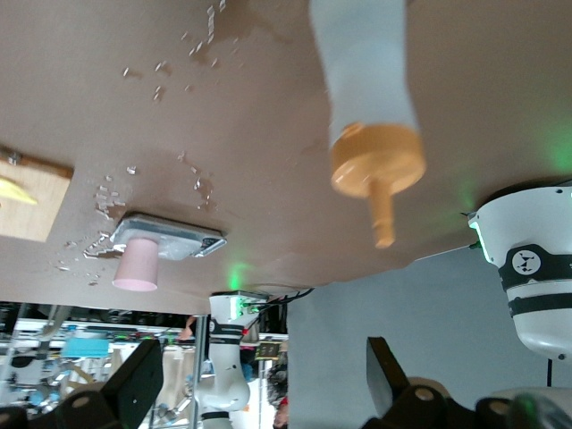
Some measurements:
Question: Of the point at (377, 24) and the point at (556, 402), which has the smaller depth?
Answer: The point at (377, 24).

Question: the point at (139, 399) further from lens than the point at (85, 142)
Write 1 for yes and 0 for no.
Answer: 0

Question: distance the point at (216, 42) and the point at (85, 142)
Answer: ~9.6 inches.

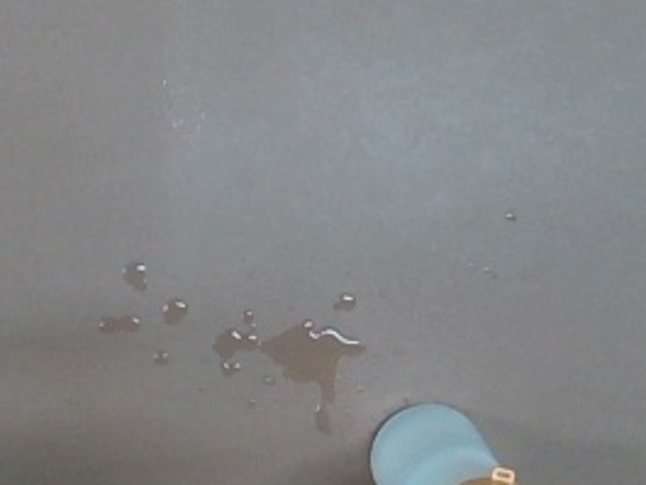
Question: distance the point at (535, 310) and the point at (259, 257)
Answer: ~6.9 inches.

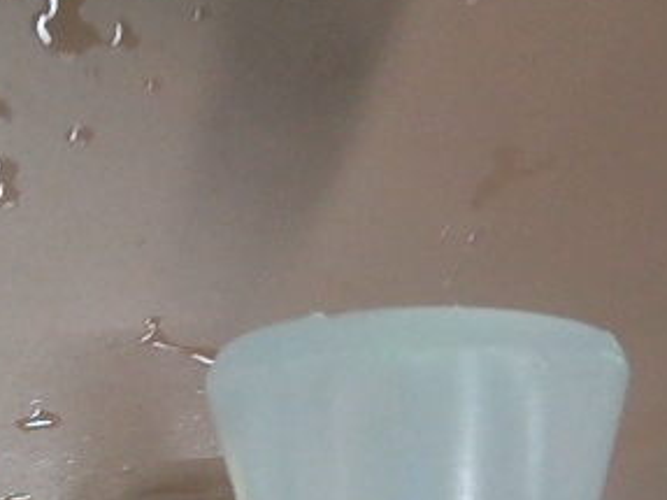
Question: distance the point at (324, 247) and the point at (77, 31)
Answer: ~5.9 inches.

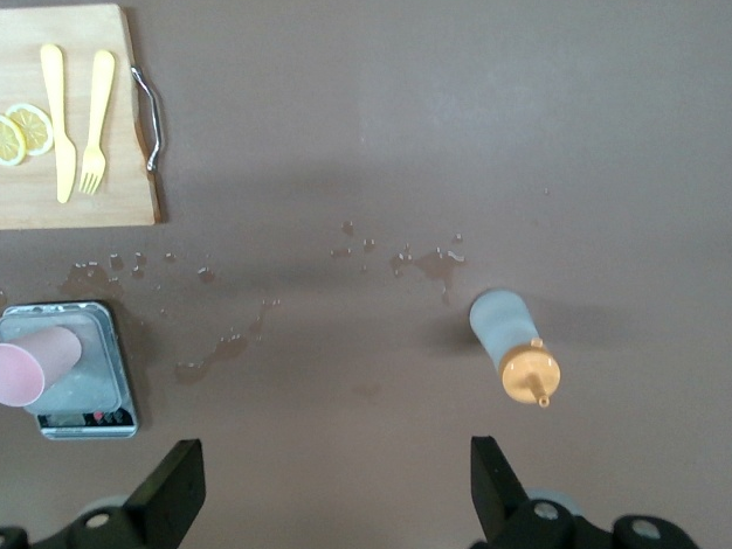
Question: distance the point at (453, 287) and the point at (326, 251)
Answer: ~6.4 inches.

